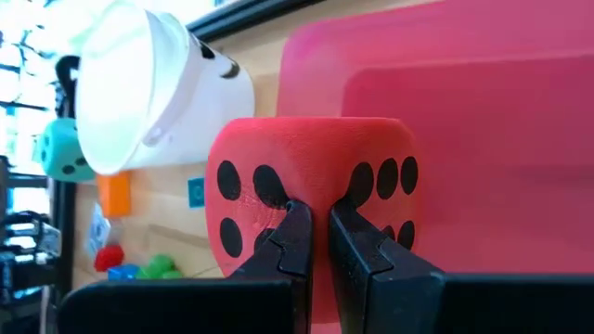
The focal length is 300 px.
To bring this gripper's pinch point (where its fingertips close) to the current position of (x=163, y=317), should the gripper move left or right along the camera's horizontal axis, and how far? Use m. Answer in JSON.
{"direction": "left", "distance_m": 0.027}

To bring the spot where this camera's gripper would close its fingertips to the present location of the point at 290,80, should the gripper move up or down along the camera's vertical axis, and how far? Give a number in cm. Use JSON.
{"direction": "up", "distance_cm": 7.6}

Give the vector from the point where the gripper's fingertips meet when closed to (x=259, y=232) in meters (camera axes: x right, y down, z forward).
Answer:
(-0.025, 0.007, 0.007)

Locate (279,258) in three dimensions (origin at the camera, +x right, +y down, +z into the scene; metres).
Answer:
(-0.004, 0.020, 0.066)

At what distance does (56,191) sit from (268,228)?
0.69 meters

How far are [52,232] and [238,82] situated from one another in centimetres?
57.6

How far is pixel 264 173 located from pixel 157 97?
0.14 metres

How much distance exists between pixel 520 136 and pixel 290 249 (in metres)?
0.17

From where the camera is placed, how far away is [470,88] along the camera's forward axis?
0.19 meters

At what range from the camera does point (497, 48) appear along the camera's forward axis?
0.580 ft

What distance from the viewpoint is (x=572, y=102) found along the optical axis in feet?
0.52

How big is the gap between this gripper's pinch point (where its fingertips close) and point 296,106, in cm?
11.7

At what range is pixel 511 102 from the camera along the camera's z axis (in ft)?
0.57

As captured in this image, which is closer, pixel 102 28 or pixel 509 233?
pixel 509 233

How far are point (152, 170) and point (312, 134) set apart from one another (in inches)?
15.22

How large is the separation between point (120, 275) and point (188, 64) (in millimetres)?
339

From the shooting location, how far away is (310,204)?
0.10 metres

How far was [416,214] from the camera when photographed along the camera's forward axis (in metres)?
0.15

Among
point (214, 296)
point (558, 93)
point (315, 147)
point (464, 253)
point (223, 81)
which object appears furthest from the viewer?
point (223, 81)

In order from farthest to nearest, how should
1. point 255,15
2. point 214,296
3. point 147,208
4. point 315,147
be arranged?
1. point 147,208
2. point 255,15
3. point 315,147
4. point 214,296

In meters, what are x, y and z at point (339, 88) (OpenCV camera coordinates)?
(0.034, -0.062, 0.244)

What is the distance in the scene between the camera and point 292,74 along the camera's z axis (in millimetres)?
205

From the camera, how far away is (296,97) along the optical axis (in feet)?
0.69

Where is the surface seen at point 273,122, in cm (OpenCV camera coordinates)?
(-0.9, -1.6, 11.2)

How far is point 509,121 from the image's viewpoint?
0.17 metres

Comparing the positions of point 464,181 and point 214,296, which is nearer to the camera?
point 214,296

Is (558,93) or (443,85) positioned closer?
(558,93)
